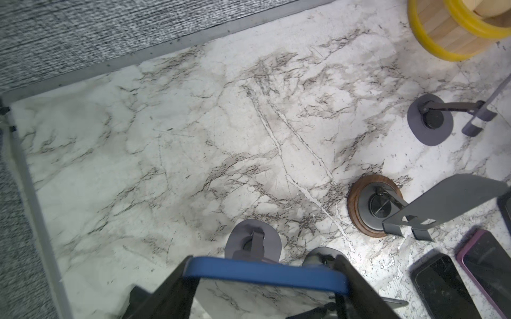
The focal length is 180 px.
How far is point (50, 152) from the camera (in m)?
0.250
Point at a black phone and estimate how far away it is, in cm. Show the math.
Pixel: (439, 284)
Edges: (424, 304), (463, 284)
Span in the image = sqrt((463 - 424)^2 + (304 - 284)^2) = 44 px
Actual span: about 7.3 cm
Distance from the camera = focal length * actual span / span in the image = 180 * 7.3 / 44 = 29.9 cm
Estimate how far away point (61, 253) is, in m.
0.243
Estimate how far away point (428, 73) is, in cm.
31.4
